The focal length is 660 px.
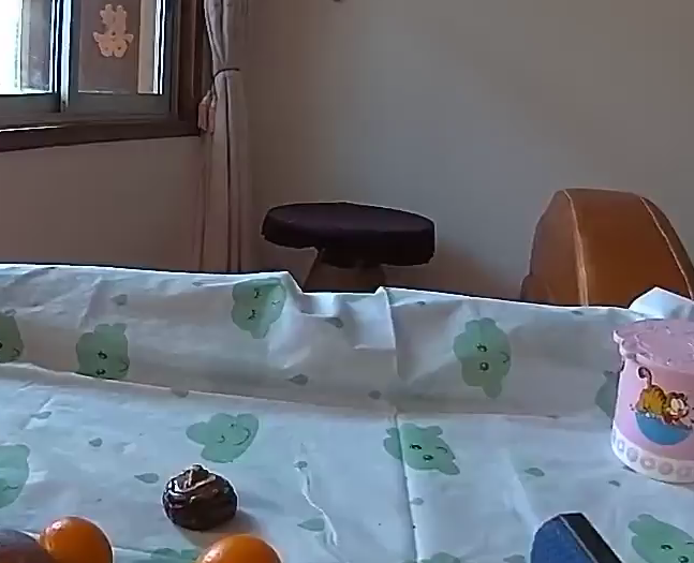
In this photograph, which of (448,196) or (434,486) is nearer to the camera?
(434,486)

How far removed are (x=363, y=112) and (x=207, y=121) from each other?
0.620 m

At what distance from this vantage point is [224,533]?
0.993ft

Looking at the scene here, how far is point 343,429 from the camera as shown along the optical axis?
42.5 centimetres

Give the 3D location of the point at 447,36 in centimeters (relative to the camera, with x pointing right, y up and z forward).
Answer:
(41.2, 95.5, 244.2)

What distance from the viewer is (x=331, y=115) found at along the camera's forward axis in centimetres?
262.5

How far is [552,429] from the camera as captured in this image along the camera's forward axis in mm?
448

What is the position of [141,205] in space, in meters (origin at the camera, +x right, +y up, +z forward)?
(-0.703, 0.269, 2.184)

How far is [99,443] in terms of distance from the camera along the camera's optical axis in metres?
0.371

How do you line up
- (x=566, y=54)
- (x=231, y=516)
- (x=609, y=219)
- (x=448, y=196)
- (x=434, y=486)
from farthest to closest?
1. (x=448, y=196)
2. (x=566, y=54)
3. (x=609, y=219)
4. (x=434, y=486)
5. (x=231, y=516)

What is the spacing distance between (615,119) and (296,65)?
1.288 meters

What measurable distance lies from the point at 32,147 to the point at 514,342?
5.190ft

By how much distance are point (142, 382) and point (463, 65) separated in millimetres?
2271

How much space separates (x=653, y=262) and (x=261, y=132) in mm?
1816

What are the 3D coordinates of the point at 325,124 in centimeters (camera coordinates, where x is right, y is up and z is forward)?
(-7.8, 63.8, 263.7)

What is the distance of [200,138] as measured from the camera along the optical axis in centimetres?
247.0

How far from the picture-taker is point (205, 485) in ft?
1.017

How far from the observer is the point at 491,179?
251.5 centimetres

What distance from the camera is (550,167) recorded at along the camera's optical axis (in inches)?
96.12

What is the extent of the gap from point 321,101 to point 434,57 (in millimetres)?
498

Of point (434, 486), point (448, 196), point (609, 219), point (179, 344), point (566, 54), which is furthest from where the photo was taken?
point (448, 196)

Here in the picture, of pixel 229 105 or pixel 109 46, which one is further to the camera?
pixel 229 105

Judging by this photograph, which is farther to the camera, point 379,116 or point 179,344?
point 379,116
